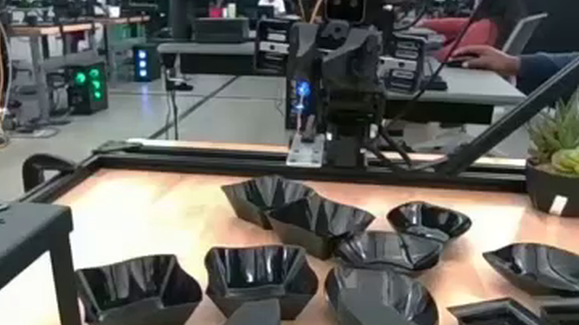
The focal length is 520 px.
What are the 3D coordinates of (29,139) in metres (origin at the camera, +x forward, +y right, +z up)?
(4.001, -2.047, 0.187)

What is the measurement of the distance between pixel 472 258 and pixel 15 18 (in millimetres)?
4775

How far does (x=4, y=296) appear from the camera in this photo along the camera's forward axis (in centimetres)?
42.0

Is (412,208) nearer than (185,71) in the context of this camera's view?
Yes

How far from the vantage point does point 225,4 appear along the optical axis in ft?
4.062

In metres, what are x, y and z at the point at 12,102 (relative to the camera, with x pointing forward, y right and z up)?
(4.443, -2.419, 0.529)

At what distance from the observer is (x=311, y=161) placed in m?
0.762

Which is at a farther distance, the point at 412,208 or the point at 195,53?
the point at 195,53

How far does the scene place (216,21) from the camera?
3.848 ft

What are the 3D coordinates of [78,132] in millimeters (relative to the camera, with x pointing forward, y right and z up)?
(4207, -1737, 245)

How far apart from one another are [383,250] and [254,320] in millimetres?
408

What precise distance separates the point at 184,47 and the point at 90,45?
459.8cm

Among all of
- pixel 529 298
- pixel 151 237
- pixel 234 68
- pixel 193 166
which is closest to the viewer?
pixel 529 298

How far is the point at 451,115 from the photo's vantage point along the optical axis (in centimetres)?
112.8

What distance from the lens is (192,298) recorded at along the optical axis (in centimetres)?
38.3

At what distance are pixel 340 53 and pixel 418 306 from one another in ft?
0.856

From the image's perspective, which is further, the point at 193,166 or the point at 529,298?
the point at 193,166

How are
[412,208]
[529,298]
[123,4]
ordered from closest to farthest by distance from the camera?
[529,298] → [412,208] → [123,4]

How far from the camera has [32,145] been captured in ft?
12.490

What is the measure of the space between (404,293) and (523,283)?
0.419ft

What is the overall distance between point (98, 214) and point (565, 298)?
487 millimetres

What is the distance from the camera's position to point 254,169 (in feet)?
2.468

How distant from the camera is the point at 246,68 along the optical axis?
116.3 cm
